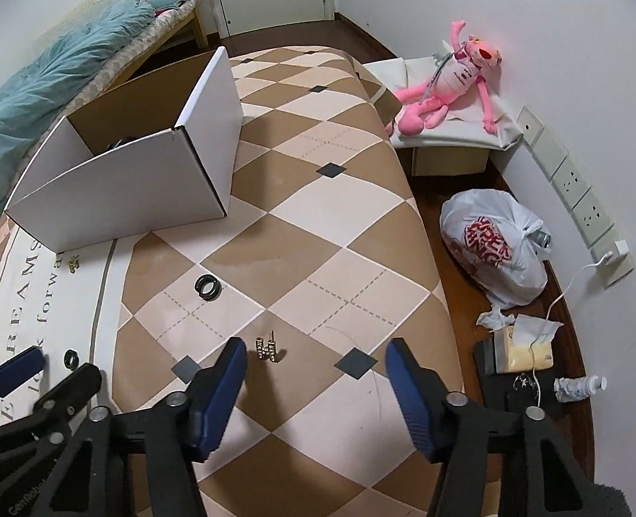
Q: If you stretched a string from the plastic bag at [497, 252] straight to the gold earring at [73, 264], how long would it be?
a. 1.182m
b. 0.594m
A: b. 0.594m
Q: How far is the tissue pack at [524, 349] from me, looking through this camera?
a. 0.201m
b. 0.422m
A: b. 0.422m
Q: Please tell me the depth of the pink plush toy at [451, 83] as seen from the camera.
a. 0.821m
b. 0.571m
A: b. 0.571m
